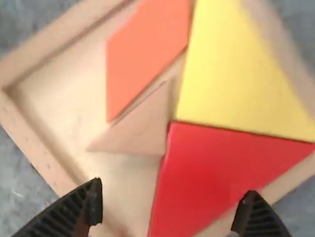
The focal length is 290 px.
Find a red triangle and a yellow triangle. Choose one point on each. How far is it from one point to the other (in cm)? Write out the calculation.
Red triangle: at (214, 182), depth: about 13.3 cm
Yellow triangle: at (233, 72), depth: about 12.7 cm
Offset in the image plane: about 4.9 cm
Depth offset = 13.3 - 12.7 = 0.6 cm
Straight-line distance = sqrt(offset in the image plane^2 + depth offset^2) = sqrt(4.9^2 + 0.6^2) = 4.9 cm
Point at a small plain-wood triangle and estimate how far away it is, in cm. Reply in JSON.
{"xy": [137, 133], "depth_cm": 13.1}
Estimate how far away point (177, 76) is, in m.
0.13
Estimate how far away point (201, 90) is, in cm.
12.8
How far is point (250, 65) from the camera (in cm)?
12.7
